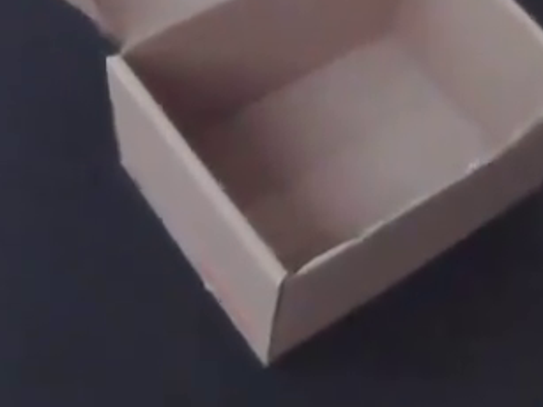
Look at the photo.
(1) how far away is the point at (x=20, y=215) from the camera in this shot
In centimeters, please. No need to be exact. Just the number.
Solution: 47
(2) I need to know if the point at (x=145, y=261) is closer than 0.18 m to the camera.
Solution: no
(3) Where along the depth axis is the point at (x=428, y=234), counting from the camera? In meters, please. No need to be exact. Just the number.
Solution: 0.43
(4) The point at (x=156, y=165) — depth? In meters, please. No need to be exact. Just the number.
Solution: 0.43
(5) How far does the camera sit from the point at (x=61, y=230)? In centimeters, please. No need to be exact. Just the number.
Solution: 46
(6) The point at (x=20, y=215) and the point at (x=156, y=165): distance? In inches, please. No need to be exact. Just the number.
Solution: 3
